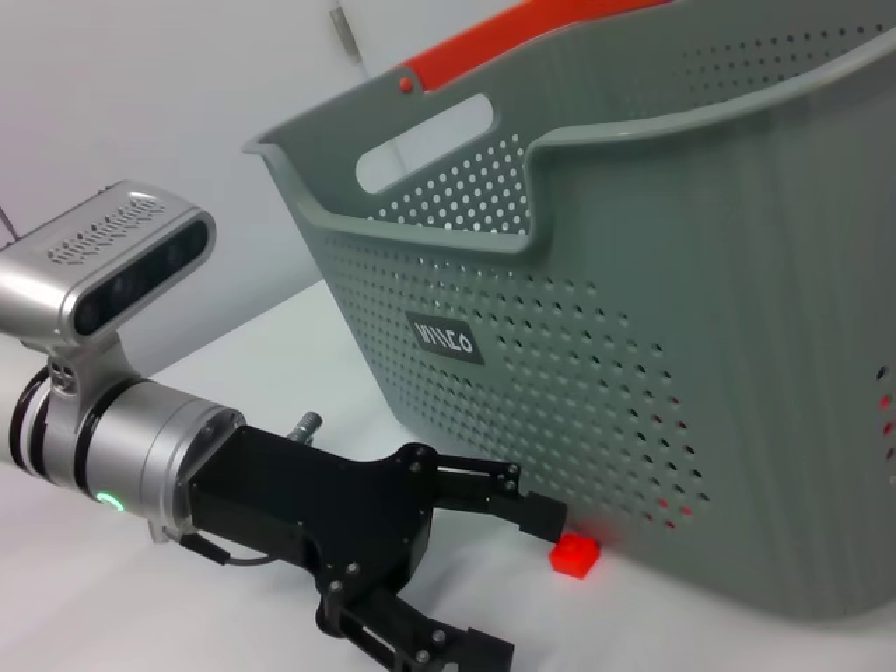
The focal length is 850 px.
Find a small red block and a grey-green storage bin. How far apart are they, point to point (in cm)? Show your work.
Small red block: at (574, 556), depth ~ 37.4 cm
Grey-green storage bin: at (674, 346), depth ~ 26.2 cm
Difference across the image ~ 9.4 cm
Depth difference = 37.4 - 26.2 = 11.2 cm
Distance = sqrt(difference across the image**2 + depth difference**2) = sqrt(9.4**2 + 11.2**2) = 14.6 cm
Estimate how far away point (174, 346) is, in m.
0.85
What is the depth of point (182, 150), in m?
0.81
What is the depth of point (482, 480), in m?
0.37
